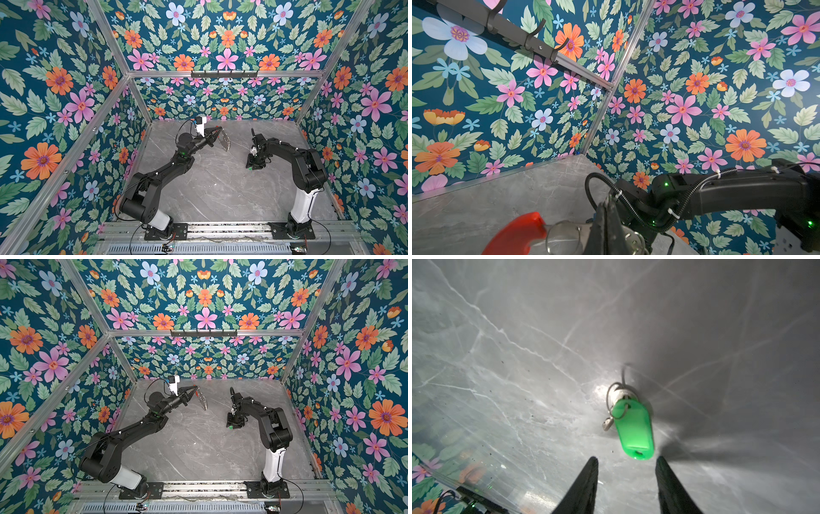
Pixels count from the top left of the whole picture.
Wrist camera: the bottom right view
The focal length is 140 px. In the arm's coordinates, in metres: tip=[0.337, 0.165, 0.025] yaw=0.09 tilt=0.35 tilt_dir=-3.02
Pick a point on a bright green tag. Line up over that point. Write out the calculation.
Bright green tag: at (634, 431)
Going straight down, the gripper lands at: (627, 455)
Error right in the image ≈ 0.005 m
Error up in the image ≈ 0.024 m
Image right, in the arm's axes = (cos(yaw), sin(yaw)) = (cos(0.09), sin(0.09)) = (0.996, 0.090)
Image up, in the arm's axes = (-sin(yaw), cos(yaw)) = (-0.090, 0.996)
Move = error right × image right + error up × image up = 0.005 × (0.996, 0.090) + 0.024 × (-0.090, 0.996) = (0.003, 0.024) m
Target = tip + move = (0.337, 0.165) + (0.003, 0.024) = (0.340, 0.189) m
Distance to move = √(0.003² + 0.024²) = 0.024 m
Lined up already (within 0.02 m)? 0.024 ≥ 0.02, so no
